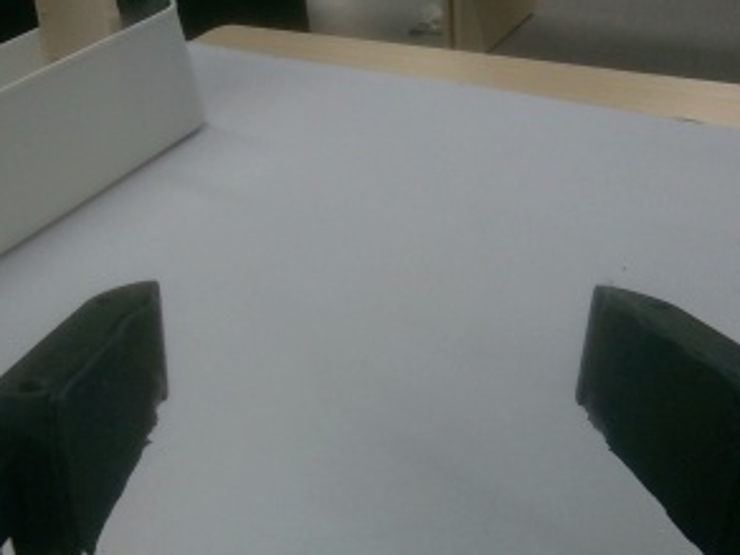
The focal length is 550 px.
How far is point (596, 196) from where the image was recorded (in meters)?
0.317

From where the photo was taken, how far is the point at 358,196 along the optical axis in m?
0.345

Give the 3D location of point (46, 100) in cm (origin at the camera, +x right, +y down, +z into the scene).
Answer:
(-20.4, -11.2, 32.9)

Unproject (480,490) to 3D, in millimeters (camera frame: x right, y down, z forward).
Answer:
(40, 78, 207)

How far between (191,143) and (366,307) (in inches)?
9.21

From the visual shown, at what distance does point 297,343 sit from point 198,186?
0.170 meters

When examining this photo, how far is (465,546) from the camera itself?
19.4 centimetres

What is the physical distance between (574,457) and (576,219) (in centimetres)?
14.0

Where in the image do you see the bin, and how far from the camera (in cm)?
(1,160), 32.1 cm

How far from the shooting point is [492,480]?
20.9 centimetres

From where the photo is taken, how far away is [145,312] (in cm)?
8.3

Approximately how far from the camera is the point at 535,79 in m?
0.464

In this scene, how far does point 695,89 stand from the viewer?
1.373ft

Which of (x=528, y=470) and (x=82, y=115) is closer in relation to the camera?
(x=528, y=470)

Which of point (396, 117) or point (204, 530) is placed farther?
point (396, 117)

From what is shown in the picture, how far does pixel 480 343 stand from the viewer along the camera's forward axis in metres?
0.254

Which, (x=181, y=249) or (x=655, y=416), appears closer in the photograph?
(x=655, y=416)

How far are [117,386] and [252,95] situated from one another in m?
0.437
